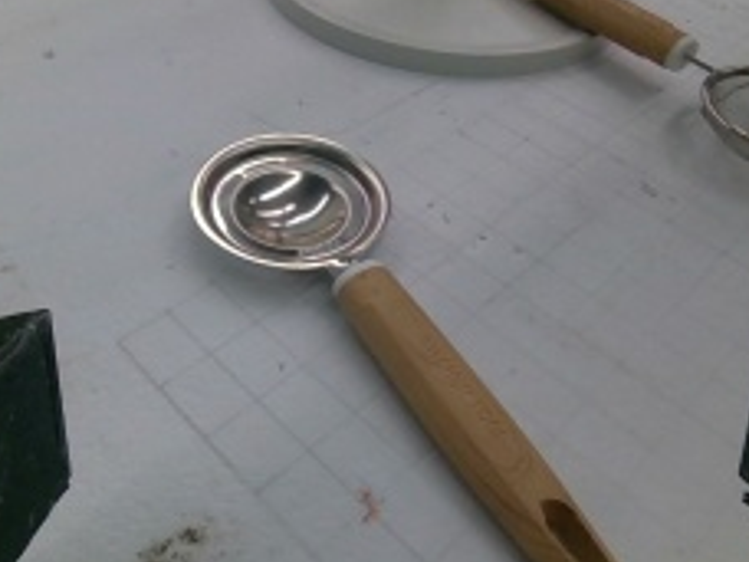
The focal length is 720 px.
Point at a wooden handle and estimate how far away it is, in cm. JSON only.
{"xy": [464, 419], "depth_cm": 20.1}
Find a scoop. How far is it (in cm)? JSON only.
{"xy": [290, 195], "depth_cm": 26.6}
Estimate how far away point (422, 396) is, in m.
0.209
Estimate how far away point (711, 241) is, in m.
0.281
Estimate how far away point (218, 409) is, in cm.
21.9
